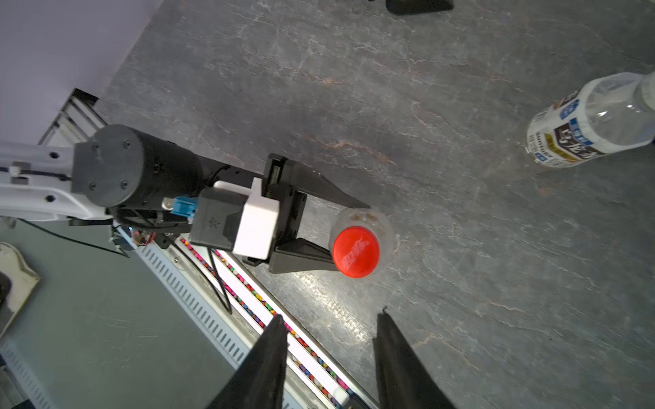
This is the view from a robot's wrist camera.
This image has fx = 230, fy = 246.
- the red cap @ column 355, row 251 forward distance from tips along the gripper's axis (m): 0.05
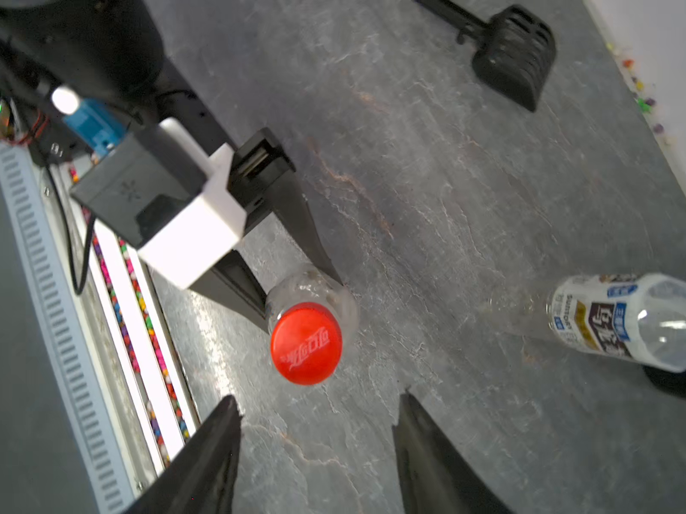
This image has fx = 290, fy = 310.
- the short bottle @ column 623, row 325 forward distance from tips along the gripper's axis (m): 0.10
